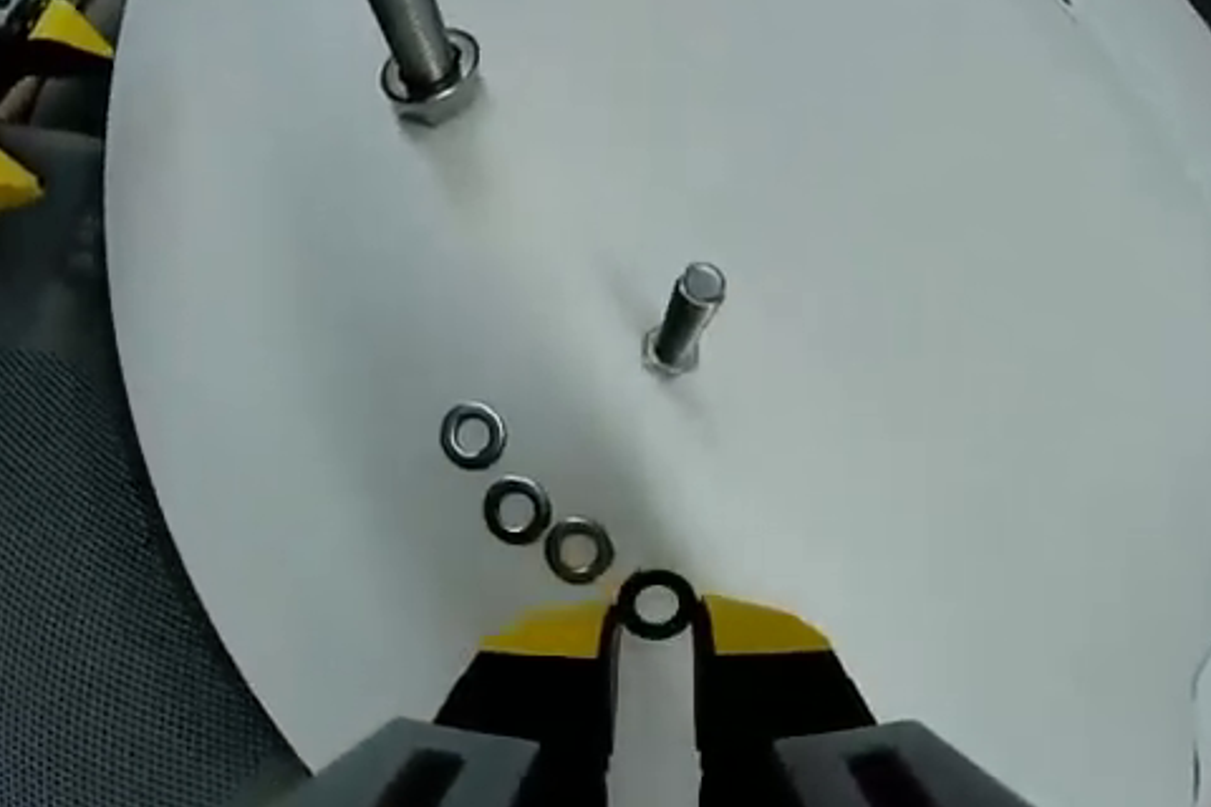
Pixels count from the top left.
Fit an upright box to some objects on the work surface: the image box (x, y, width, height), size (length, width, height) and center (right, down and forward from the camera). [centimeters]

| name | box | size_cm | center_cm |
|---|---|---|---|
| silver metal bolt | [643, 262, 84, 114] | [1.3, 1.1, 6.0] | [1.8, -1.7, 12.5] |

